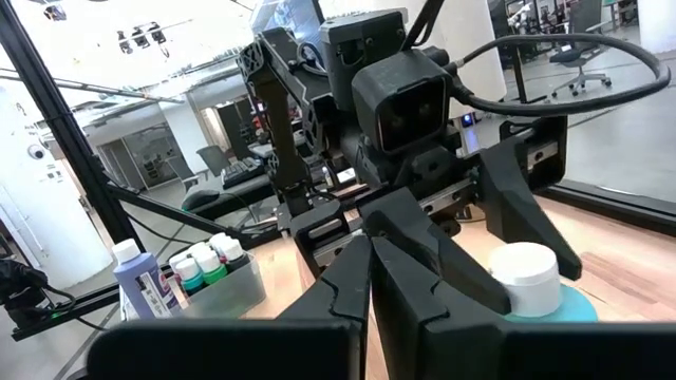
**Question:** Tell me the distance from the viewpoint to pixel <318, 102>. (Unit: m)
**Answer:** 0.298 m

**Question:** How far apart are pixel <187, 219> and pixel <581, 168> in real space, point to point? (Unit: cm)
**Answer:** 286.5 cm

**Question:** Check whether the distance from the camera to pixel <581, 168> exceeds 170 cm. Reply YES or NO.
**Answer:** YES

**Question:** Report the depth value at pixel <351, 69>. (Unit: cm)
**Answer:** 24.6 cm

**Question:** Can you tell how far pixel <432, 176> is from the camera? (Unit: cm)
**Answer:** 21.5 cm

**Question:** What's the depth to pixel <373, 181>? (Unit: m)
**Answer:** 0.236 m

